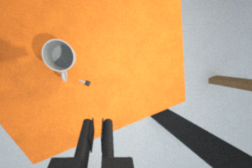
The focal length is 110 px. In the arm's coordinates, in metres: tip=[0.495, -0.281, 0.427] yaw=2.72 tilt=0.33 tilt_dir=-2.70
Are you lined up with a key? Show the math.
Key: at (85, 83)
Going straight down, the gripper lands at: (86, 76)
Gap right in the image ≈ -0.003 m
Gap up in the image ≈ -0.023 m
Image right, in the arm's axes = (cos(yaw), sin(yaw)) = (cos(2.72), sin(2.72)) = (-0.912, 0.409)
Image up, in the arm's axes = (-sin(yaw), cos(yaw)) = (-0.409, -0.912)
Move = gap right · image right + gap up · image up = -0.003 · (-0.912, 0.409) + (-0.023) · (-0.409, -0.912) = (0.012, 0.020) m
Target = tip + move = (0.495, -0.281) + (0.012, 0.020) = (0.507, -0.261) m
Length of the move = √(0.012² + 0.020²) = 0.023 m
Lined up (within 0.02 m)? 0.023 ≥ 0.02, so no
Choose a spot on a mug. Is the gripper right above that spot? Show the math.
Mug: at (58, 56)
Going straight down, the gripper lands at: (86, 76)
Gap right in the image ≈ -0.087 m
Gap up in the image ≈ 0.073 m
Image right, in the arm's axes = (cos(yaw), sin(yaw)) = (cos(2.72), sin(2.72)) = (-0.912, 0.409)
Image up, in the arm's axes = (-sin(yaw), cos(yaw)) = (-0.409, -0.912)
Move = gap right · image right + gap up · image up = -0.087 · (-0.912, 0.409) + 0.073 · (-0.409, -0.912) = (0.049, -0.102) m
Target = tip + move = (0.495, -0.281) + (0.049, -0.102) = (0.544, -0.383) m
Length of the move = √(0.049² + (-0.102)²) = 0.113 m
Lined up (within 0.02 m)? 0.113 ≥ 0.02, so no
